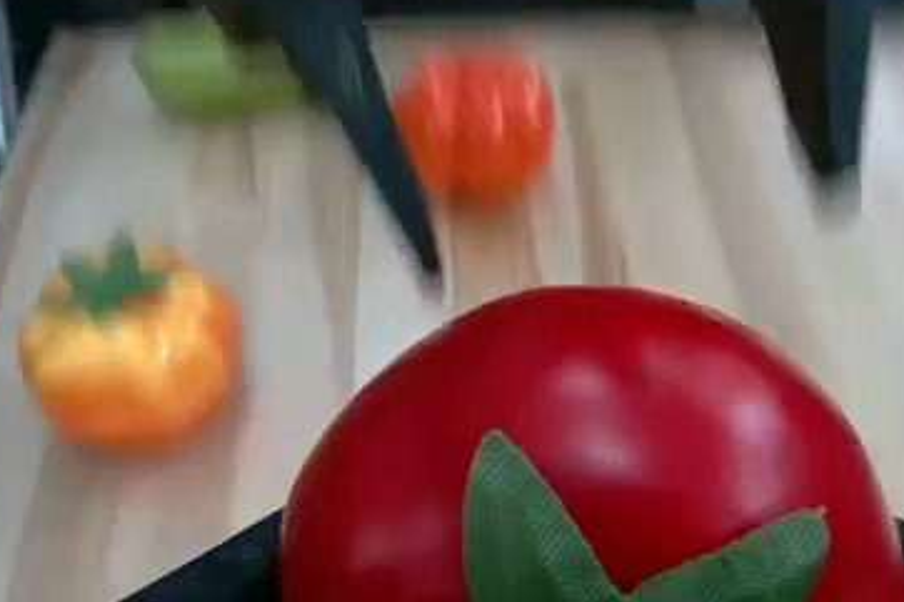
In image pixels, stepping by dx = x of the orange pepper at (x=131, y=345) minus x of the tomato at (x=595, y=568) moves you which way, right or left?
Left.

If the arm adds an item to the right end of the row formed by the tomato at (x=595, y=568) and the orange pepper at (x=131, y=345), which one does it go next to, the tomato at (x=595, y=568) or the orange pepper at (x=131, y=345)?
The tomato.

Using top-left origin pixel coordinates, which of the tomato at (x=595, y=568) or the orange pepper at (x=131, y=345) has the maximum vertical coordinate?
The tomato.

